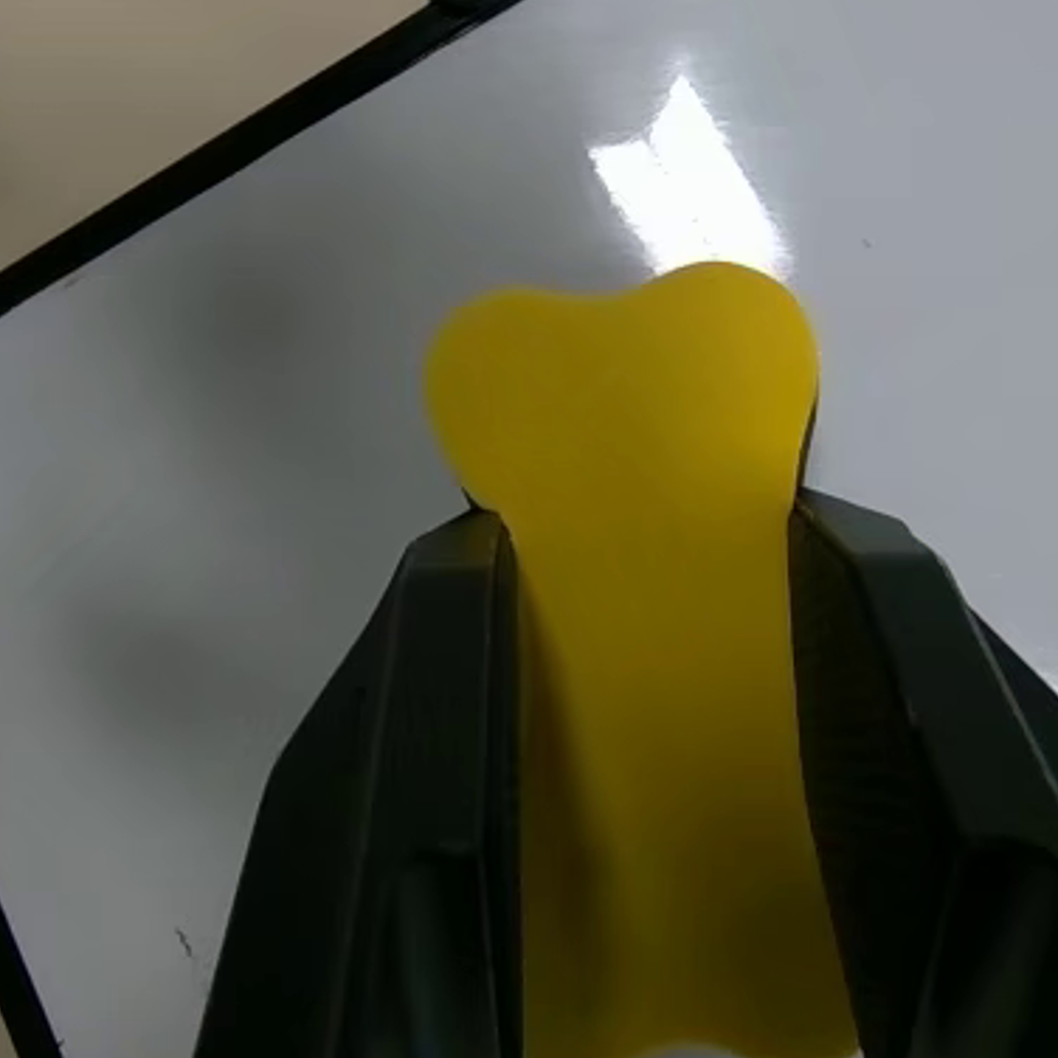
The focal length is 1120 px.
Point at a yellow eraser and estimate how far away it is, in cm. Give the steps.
Location: (626, 415)
Endpoints: (617, 293), (660, 1054)
Apparent span = sqrt((660 - 617)^2 + (1054 - 293)^2) = 762 px
Physical span ≈ 6.4 cm
Distance from the camera = focal length * physical span / apparent span = 1120 * 6.4 / 762 = 9.4 cm
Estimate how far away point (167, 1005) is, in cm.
11.5
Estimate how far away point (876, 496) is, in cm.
11.0
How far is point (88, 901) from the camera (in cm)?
11.8
